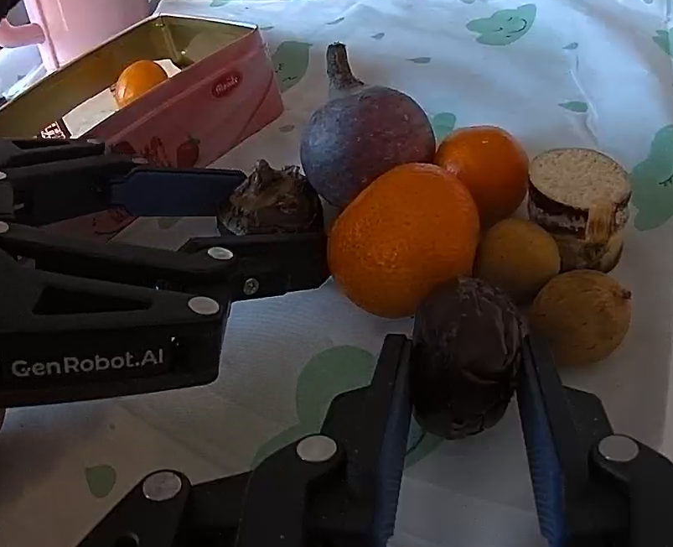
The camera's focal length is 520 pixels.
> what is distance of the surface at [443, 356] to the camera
I'd say 11.0 cm.
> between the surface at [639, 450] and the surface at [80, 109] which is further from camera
I think the surface at [80, 109].
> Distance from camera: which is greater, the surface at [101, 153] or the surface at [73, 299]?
It would be the surface at [101, 153].
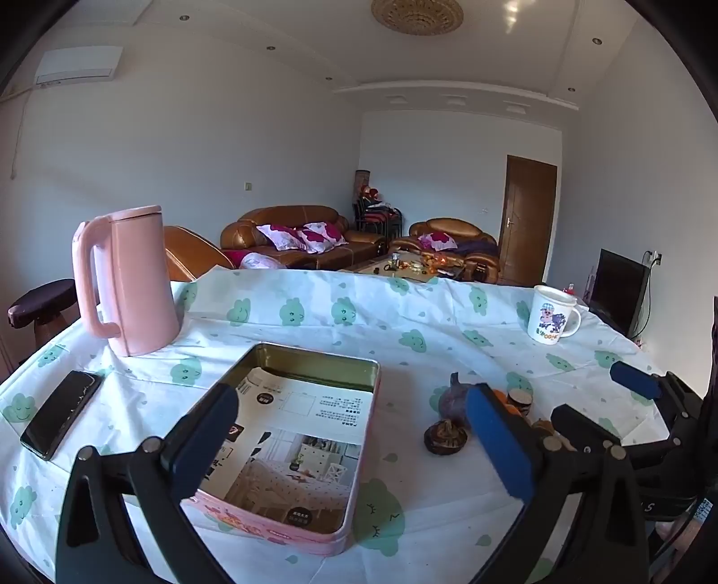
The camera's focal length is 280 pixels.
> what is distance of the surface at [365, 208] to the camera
I'd say 419.9 cm.
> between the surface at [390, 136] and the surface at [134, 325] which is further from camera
I think the surface at [390, 136].
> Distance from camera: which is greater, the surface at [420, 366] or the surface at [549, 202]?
It would be the surface at [549, 202].
